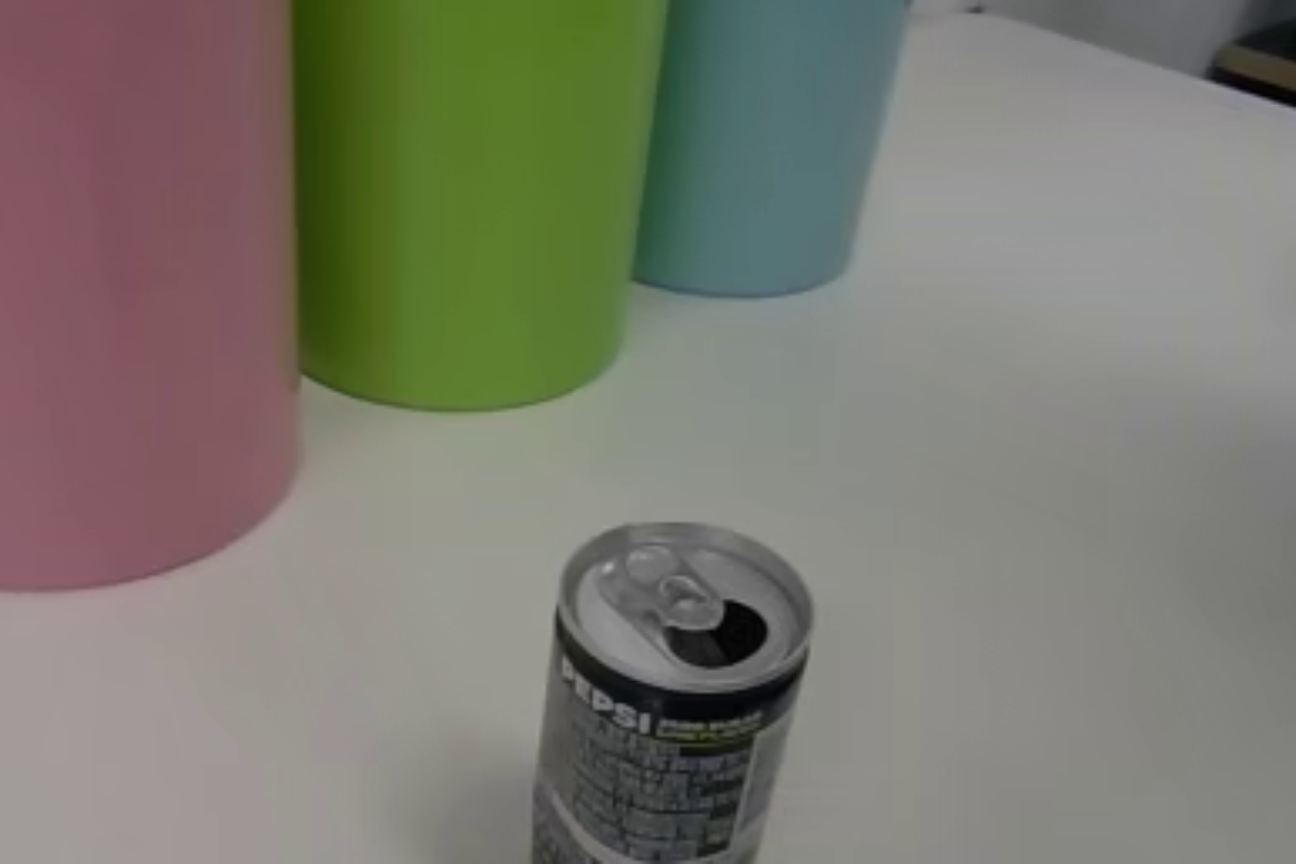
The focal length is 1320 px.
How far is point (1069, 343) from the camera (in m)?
0.61
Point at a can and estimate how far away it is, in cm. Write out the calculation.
Location: (671, 765)
Edge pixels: (539, 736), (775, 783)
Apparent size = √((775 - 539)² + (783 - 736)²) = 241 px
Actual size ≈ 5.1 cm
Distance = focal length × actual size / apparent size = 1320 × 5.1 / 241 = 27.9 cm
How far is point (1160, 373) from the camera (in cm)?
59.1
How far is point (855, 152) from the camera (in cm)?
58.8
